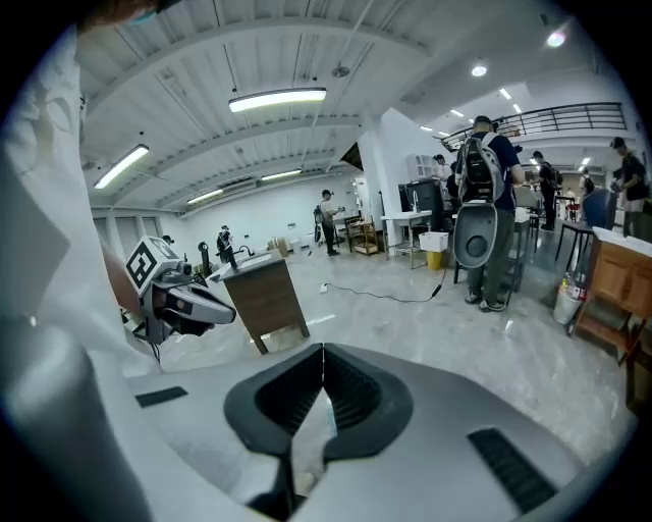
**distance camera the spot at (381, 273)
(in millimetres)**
2198 millimetres

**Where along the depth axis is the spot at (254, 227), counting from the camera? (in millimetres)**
4477 millimetres

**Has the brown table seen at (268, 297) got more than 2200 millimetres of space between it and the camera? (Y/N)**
N

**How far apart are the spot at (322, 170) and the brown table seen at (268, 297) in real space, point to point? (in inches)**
183 inches

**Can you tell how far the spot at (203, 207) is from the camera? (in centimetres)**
401 centimetres

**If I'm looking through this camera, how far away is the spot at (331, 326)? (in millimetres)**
1380 millimetres

